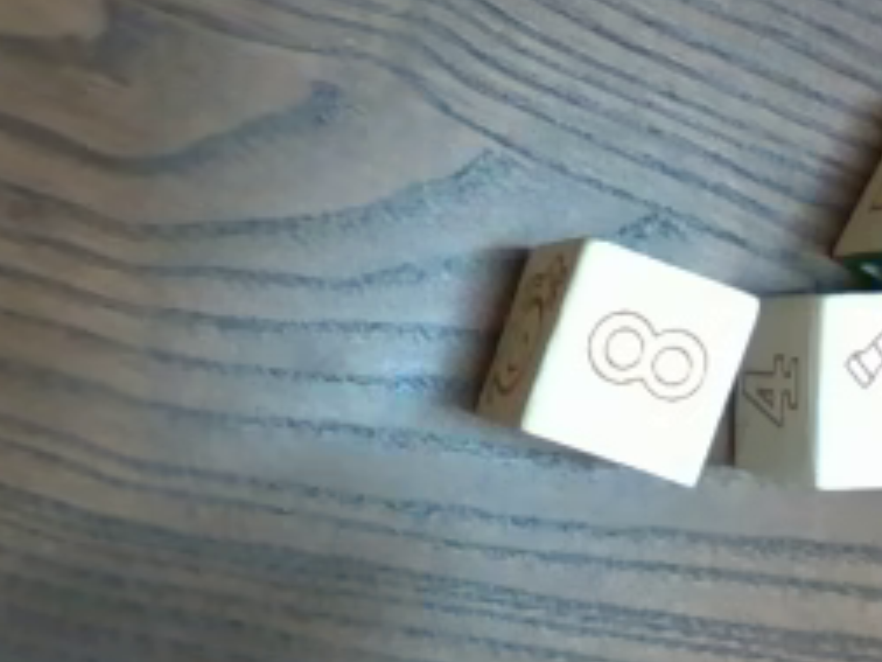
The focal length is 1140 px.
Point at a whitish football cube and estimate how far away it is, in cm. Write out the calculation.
Pixel: (628, 327)
Edge pixels: (511, 317), (726, 394)
Size in pixels = sqrt((726 - 511)**2 + (394 - 317)**2) = 228 px
Actual size ~ 3.6 cm
Depth = focal length * actual size / size in pixels = 1140 * 3.6 / 228 = 18.0 cm
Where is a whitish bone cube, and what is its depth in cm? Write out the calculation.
Pixel: (866, 380)
Edge pixels: (869, 295), (869, 488)
Size in pixels = 488 - 295 = 193 px
Actual size ~ 3.0 cm
Depth = focal length * actual size / size in pixels = 1140 * 3.0 / 193 = 17.7 cm
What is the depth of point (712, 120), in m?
0.199
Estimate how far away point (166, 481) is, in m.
0.197
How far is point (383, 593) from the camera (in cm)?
20.4
